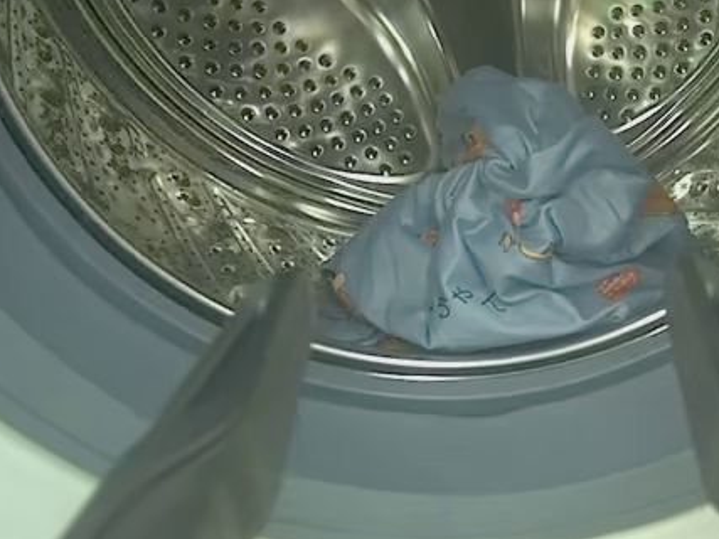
[request] depth of the clothes at 512,243
Answer in a sentence.
[reply] Seen from the camera, the clothes at 512,243 lies at a depth of 327 mm.
[request] If you measured straight from the point at 686,497 to the clothes at 512,243 with a ruler, what would you get? Answer in a sentence.
[reply] Going straight from the point at 686,497 to the clothes at 512,243 covers 116 mm.
[request] What's the straight distance from the point at 2,169 over to the point at 660,482? Answer in a sentence.
[reply] A straight line from the point at 2,169 to the point at 660,482 would be 228 mm long.
[request] What is the distance between the camera and the point at 564,295? Answer in a sentence.
[reply] The camera sees the point at 564,295 at a depth of 333 mm.
